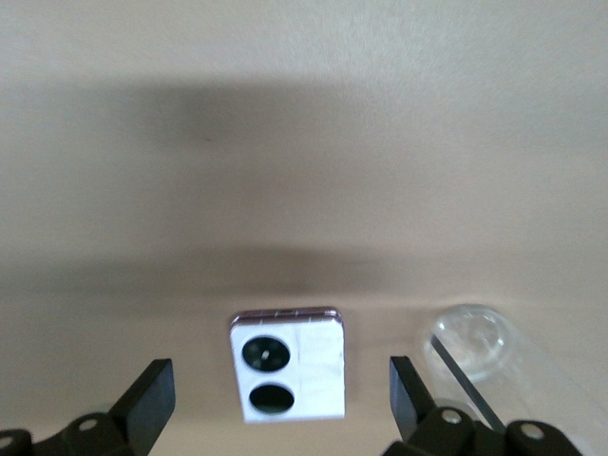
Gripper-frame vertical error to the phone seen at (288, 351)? Down by 2.9 centimetres
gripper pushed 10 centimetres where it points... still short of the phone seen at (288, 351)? No
